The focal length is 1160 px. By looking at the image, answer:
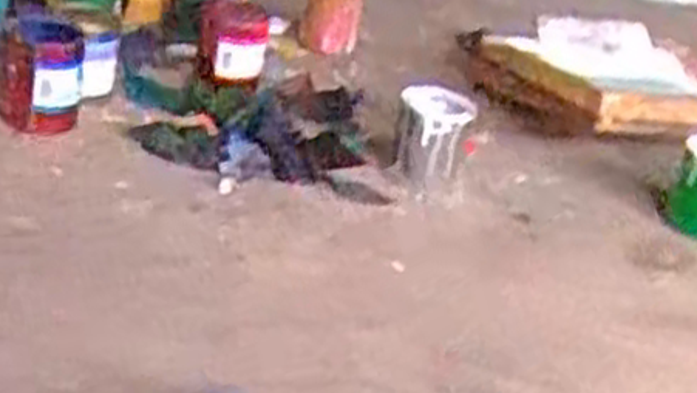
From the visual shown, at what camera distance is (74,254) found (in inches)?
55.50

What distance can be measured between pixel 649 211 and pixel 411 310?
45.5 centimetres

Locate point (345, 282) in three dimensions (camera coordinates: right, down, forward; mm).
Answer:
(-4, 105, 1417)

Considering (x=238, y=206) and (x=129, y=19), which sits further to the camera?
(x=129, y=19)

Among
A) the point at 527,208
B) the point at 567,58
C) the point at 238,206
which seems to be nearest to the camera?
the point at 238,206

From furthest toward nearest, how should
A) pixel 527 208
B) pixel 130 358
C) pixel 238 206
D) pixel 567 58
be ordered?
pixel 567 58
pixel 527 208
pixel 238 206
pixel 130 358

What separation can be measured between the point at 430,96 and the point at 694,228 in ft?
1.352

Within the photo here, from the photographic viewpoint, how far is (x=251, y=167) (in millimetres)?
1555

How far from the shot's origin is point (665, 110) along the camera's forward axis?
1.605 m

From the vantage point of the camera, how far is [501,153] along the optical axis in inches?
64.68

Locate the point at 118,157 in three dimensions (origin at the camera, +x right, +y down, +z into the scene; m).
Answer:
(-0.299, -0.051, 1.502)

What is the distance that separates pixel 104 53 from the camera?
1.670 m

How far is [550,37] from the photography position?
5.952 ft

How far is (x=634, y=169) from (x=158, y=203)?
0.668m

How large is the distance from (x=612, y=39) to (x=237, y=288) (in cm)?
77.5

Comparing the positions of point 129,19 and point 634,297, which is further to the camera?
point 129,19

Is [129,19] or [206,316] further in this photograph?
[129,19]

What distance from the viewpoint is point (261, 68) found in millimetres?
1724

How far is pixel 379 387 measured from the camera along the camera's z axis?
49.49 inches

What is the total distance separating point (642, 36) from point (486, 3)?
0.731 m

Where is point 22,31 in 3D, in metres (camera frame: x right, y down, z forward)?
(-0.433, -0.219, 1.540)

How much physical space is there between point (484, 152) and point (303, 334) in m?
0.443

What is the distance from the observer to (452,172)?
1.622m
